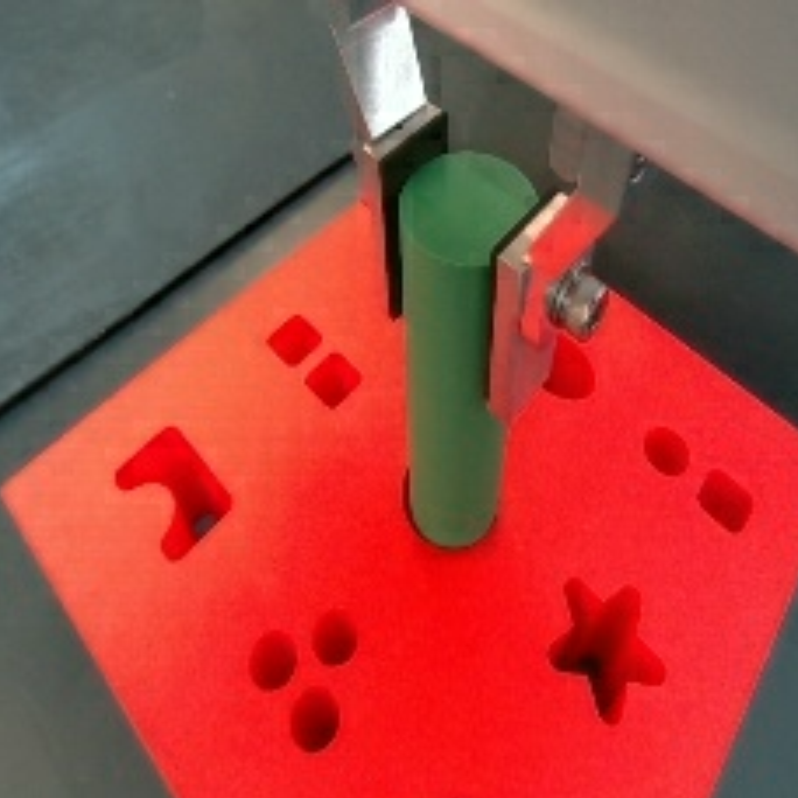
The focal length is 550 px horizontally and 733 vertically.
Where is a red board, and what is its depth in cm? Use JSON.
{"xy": [323, 691], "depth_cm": 16.9}
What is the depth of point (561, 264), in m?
0.106
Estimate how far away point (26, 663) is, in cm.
21.7
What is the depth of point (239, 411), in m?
0.214
